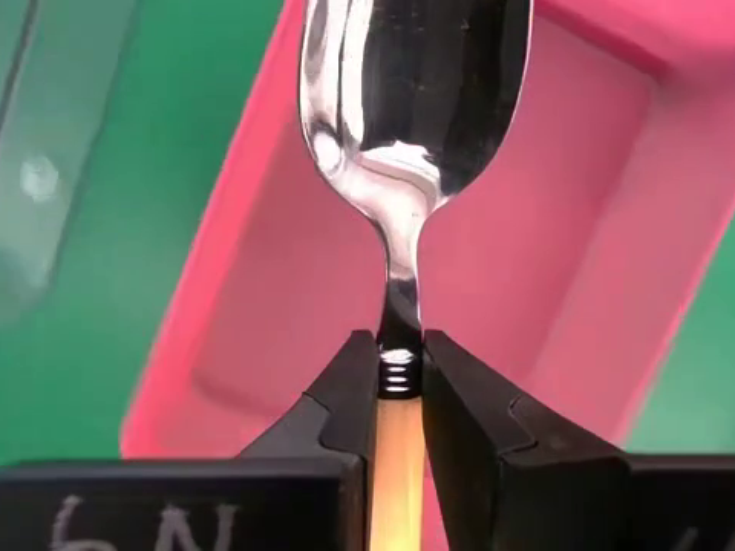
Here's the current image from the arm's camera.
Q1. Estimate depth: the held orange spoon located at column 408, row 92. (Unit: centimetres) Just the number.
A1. 9.5

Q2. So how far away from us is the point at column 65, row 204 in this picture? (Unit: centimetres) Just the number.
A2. 23.6

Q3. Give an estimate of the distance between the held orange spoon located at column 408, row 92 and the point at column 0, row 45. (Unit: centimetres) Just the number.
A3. 22.9

